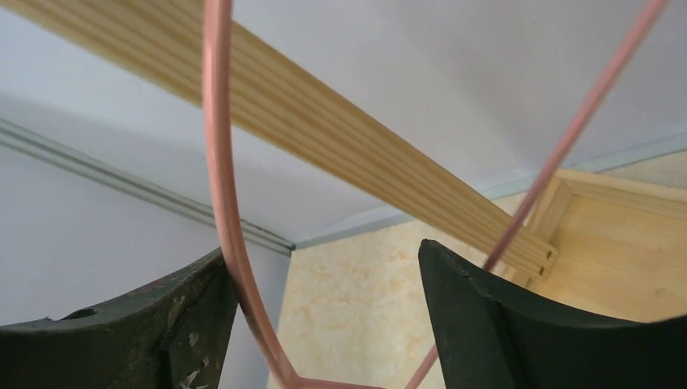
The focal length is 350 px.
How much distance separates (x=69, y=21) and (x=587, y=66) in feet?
1.458

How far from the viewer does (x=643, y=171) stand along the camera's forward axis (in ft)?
1.383

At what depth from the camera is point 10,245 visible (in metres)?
0.559

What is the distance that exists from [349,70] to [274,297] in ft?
2.050

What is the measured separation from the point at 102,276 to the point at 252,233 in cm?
31.6

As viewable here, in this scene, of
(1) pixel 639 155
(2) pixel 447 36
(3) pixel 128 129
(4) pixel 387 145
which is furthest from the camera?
(3) pixel 128 129

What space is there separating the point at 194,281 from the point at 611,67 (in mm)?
442

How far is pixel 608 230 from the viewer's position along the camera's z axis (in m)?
0.413

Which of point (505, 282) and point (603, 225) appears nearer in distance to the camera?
point (505, 282)

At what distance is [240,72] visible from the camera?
184 mm

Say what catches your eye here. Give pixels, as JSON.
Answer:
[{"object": "pink hanger", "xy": [217, 163]}]

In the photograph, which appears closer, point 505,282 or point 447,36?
point 505,282

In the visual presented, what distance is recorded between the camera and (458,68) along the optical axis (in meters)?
0.397

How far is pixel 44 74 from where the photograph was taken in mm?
472

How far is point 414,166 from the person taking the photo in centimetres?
26.7

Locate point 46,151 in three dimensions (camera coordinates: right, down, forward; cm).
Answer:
(-52.4, -8.1, 61.0)

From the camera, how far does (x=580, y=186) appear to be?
0.424 metres

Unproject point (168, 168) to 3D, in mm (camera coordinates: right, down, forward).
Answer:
(-333, -53, 664)
